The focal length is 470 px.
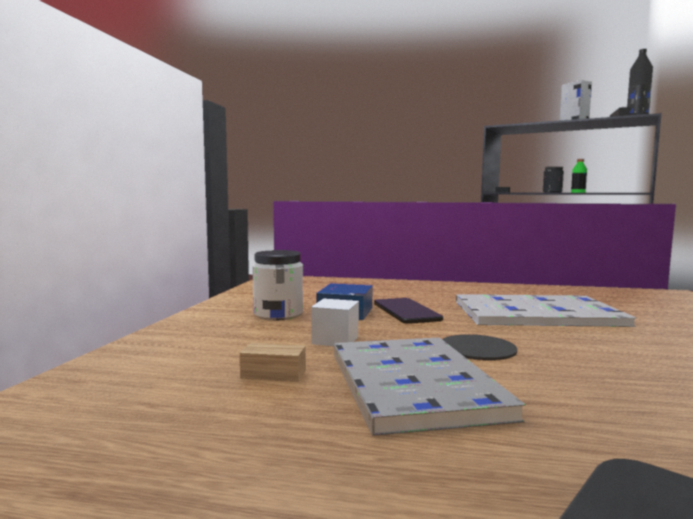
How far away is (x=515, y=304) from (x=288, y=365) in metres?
0.443

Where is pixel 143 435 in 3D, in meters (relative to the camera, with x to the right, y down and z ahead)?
(-0.159, 0.138, 0.370)

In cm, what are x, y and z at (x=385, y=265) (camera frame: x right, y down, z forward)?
(9.7, 1.4, 119.1)

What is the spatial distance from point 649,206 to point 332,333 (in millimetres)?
869

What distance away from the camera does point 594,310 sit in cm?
73.4

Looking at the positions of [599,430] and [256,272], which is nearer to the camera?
[599,430]

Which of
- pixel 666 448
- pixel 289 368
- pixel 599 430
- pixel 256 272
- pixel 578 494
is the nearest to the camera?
pixel 578 494

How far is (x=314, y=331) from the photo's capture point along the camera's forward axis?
59.8 centimetres

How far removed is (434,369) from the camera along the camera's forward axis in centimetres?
47.1

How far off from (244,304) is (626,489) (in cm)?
64.3

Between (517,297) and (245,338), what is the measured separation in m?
0.475

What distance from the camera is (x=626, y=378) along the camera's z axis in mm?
492

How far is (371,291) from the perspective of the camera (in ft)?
2.551

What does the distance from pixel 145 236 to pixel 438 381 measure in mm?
693

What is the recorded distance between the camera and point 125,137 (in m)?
0.849

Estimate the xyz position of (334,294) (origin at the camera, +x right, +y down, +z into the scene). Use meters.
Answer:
(-0.018, 0.054, 0.721)

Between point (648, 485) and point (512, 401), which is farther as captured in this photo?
point (512, 401)

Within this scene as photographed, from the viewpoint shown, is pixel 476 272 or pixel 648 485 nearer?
pixel 648 485

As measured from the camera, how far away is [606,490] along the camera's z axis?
287 millimetres

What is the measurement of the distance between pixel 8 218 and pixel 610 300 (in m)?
0.972

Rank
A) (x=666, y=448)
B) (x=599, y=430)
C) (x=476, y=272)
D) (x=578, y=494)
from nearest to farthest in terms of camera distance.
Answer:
(x=578, y=494), (x=666, y=448), (x=599, y=430), (x=476, y=272)

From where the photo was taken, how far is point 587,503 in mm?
274

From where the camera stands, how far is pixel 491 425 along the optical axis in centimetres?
38.9
